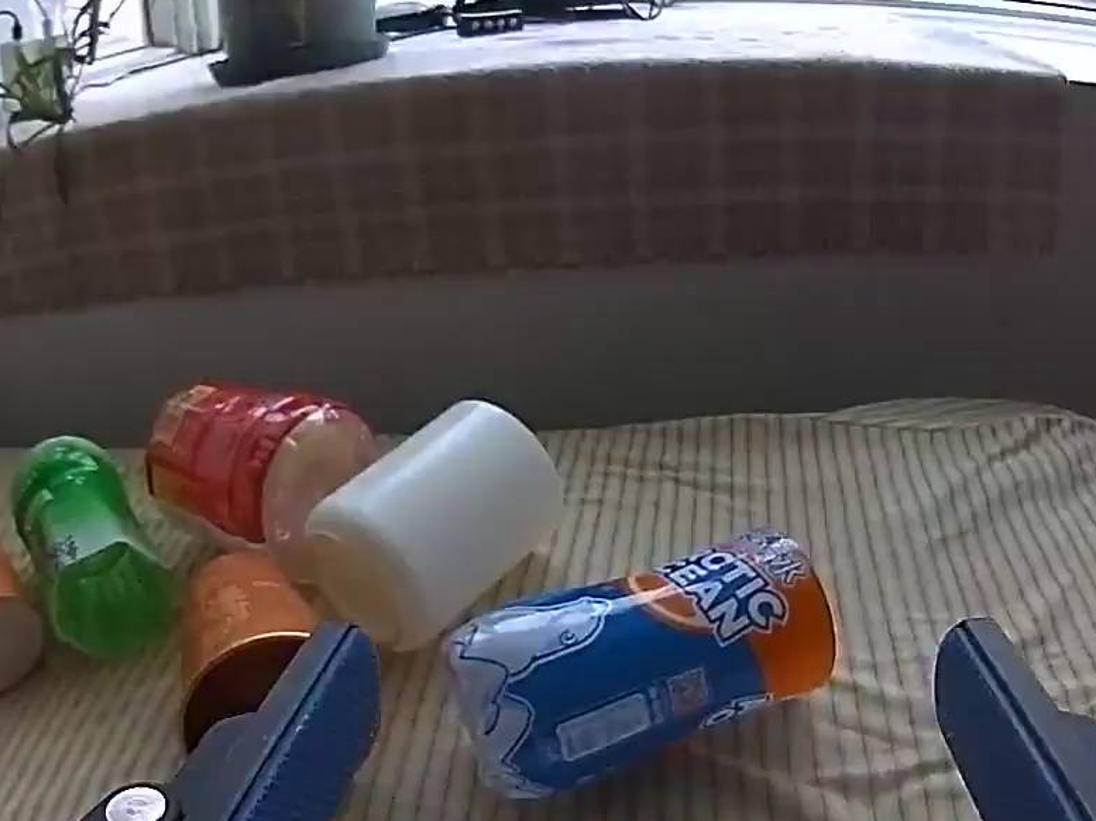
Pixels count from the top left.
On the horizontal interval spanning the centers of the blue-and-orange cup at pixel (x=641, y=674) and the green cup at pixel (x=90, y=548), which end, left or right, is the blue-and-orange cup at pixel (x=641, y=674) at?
right
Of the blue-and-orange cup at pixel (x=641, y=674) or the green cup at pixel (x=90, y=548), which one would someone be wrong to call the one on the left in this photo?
the blue-and-orange cup
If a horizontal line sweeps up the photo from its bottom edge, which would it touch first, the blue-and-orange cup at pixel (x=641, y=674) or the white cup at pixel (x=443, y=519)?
the blue-and-orange cup
